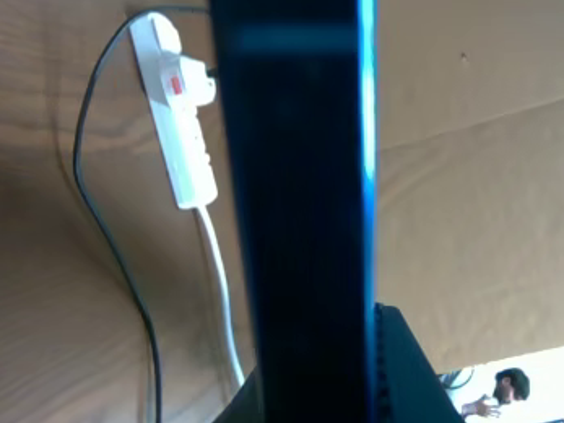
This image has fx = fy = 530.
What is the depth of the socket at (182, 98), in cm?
55.2
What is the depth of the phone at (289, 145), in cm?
5.0
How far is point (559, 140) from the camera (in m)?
0.876
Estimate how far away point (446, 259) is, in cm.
91.6
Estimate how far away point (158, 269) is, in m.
0.473
